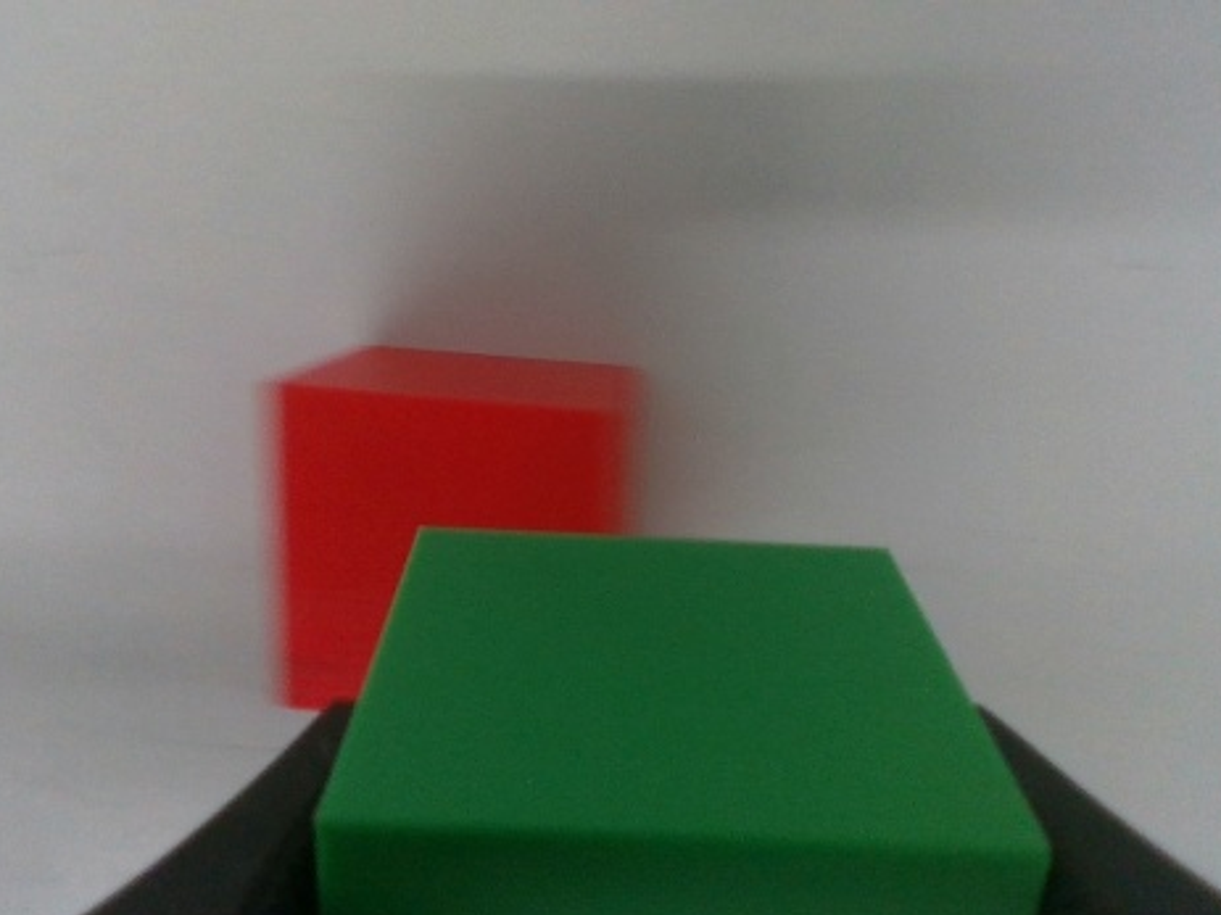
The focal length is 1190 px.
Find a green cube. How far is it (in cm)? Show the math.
Pixel: (671, 760)
Endpoints: (346, 739), (987, 739)
Apparent span = 987 − 346 = 641 px
Real span ≈ 5.3 cm
Depth = focal length × real span / apparent span = 1190 × 5.3 / 641 = 9.8 cm
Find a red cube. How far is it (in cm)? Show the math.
Pixel: (449, 439)
Endpoints: (277, 529), (625, 523)
Apparent span = √((625 − 277)² + (529 − 523)²) = 348 px
Real span ≈ 5.2 cm
Depth = focal length × real span / apparent span = 1190 × 5.2 / 348 = 17.8 cm
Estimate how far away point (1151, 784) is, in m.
0.217
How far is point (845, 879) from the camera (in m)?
0.085
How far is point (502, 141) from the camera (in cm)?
20.7
